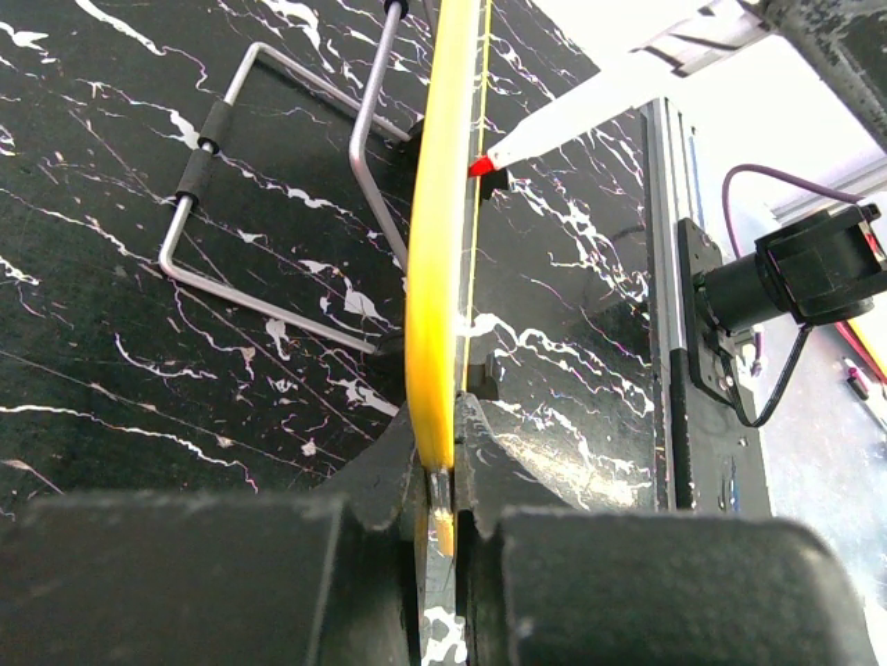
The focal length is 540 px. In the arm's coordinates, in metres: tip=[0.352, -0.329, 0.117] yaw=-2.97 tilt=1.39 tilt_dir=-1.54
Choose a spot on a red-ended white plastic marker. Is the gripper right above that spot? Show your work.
Red-ended white plastic marker: pixel (632, 82)
Going straight down, the gripper lands at: (291, 477)
Error right in the picture ≈ -0.014 m, after correcting for the viewing angle (in raw pixels, the point is right of the landing spot)
Error up in the picture ≈ 0.038 m
Picture right, in the arm's axes = (cos(yaw), sin(yaw)) = (cos(-2.97), sin(-2.97)) = (-0.985, -0.171)
Picture up, in the arm's axes = (-sin(yaw), cos(yaw)) = (0.171, -0.985)
Move = error right × picture right + error up × picture up = -0.014 × (-0.985, -0.171) + 0.038 × (0.171, -0.985) = (0.020, -0.035) m
Target = tip + move = (0.352, -0.329) + (0.020, -0.035) = (0.372, -0.364) m
Distance to move = √(0.020² + (-0.035)²) = 0.040 m
Lined up (within 0.02 m)? 0.040 ≥ 0.02, so no
